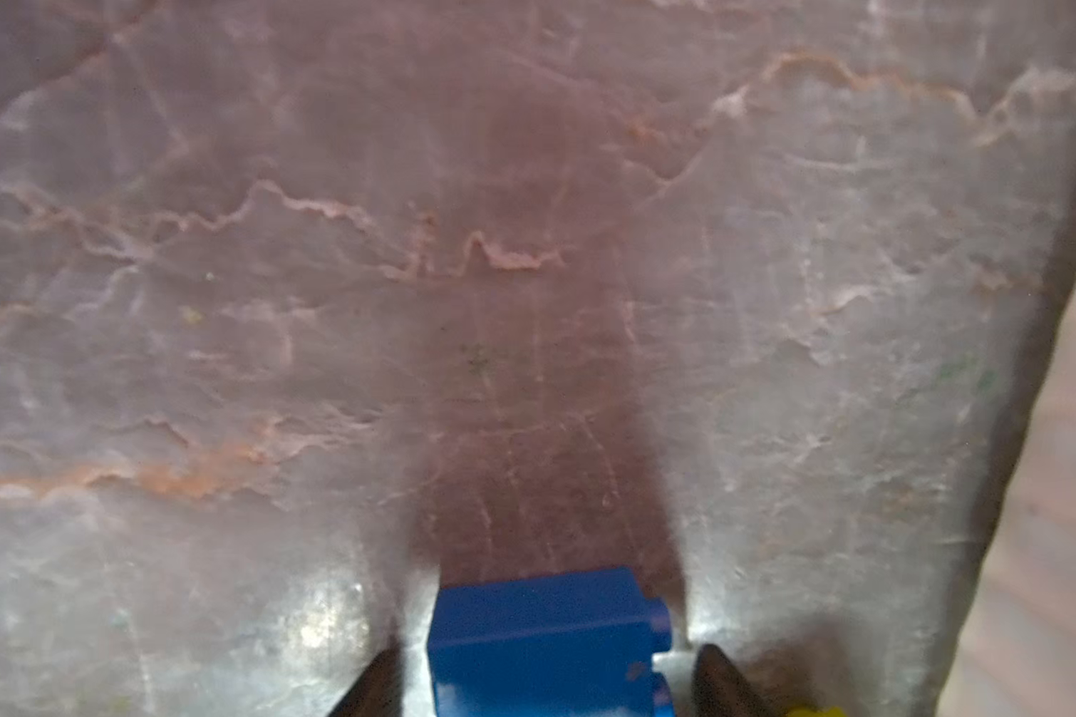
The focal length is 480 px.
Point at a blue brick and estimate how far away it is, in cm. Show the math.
Location: (551, 693)
Edge pixels: (435, 697), (651, 669)
Size in pixels = sqrt((651 - 435)^2 + (697 - 669)^2) = 218 px
True size ≈ 3.7 cm
Distance = focal length * true size / size in pixels = 480 * 3.7 / 218 = 8.1 cm
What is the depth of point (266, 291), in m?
0.080
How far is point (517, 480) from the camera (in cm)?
9.1
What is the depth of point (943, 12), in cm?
7.9
